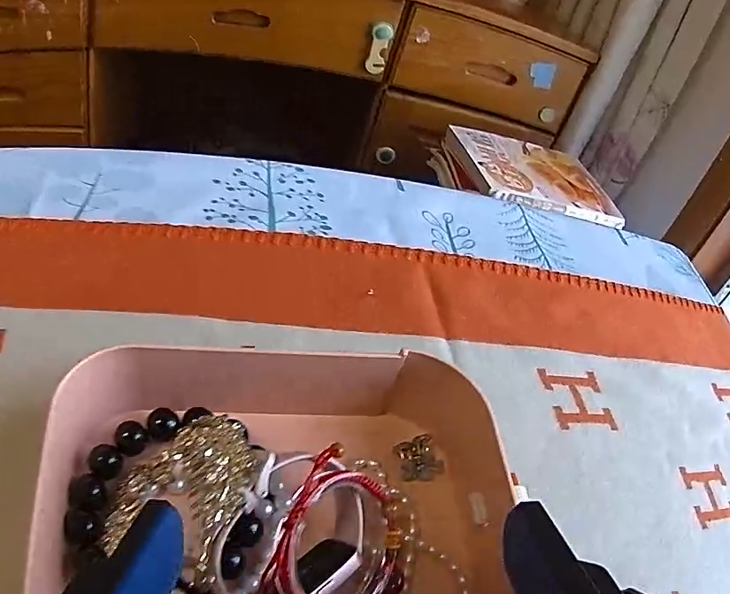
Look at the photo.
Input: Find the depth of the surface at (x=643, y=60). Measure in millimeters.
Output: Maybe 813 mm.
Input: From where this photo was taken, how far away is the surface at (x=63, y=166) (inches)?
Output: It's about 13.7 in away.
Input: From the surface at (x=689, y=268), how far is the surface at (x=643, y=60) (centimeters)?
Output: Roughly 53.4 cm.
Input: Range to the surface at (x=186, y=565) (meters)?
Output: Its depth is about 0.159 m.
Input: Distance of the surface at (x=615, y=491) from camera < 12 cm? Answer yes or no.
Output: No
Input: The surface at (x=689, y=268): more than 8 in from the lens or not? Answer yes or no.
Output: Yes
